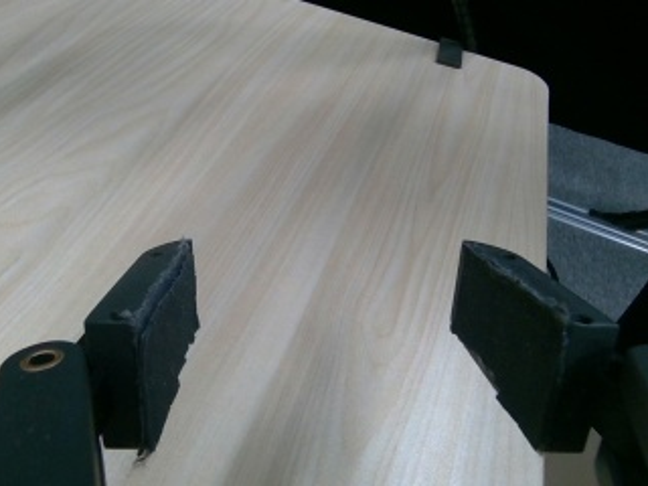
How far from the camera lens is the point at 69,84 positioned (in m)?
0.265

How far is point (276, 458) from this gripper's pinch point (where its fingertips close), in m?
0.081

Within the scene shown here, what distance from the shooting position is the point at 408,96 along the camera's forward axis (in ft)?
1.061

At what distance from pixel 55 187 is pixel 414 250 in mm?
185

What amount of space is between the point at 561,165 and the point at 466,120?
132.0 centimetres

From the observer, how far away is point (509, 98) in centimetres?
34.7

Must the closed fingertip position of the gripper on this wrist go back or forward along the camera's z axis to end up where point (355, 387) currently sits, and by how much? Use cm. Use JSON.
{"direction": "forward", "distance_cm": 6.2}

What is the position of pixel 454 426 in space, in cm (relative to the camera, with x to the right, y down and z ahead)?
(5.0, 7.1, 17.4)

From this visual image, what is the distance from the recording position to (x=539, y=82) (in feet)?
1.225

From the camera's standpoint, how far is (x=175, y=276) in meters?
0.084

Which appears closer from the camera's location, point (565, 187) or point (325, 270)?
point (325, 270)

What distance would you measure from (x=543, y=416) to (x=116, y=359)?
0.071m

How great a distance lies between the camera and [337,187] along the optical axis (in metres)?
0.248

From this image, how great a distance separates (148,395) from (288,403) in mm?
105

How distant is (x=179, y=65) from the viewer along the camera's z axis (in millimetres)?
298

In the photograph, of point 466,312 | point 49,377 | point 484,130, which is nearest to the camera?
point 49,377

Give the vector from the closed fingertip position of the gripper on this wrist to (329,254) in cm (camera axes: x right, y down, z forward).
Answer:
(0.2, -0.2, 10.2)

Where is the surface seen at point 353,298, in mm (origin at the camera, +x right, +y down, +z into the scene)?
(13, 25, 203)

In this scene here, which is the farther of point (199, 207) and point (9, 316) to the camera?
point (199, 207)

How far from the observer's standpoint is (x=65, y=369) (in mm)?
61

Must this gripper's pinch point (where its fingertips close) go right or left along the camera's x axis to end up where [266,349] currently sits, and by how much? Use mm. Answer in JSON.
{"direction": "left", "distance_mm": 24}

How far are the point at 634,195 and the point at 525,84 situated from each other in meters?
1.310

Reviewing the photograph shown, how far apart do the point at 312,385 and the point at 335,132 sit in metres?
0.166

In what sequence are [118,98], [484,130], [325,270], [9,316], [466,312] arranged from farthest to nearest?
1. [484,130]
2. [118,98]
3. [325,270]
4. [9,316]
5. [466,312]

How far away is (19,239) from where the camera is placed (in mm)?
188

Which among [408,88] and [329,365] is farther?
[408,88]

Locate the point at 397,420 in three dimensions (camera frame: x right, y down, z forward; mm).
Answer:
(28, 68, 171)
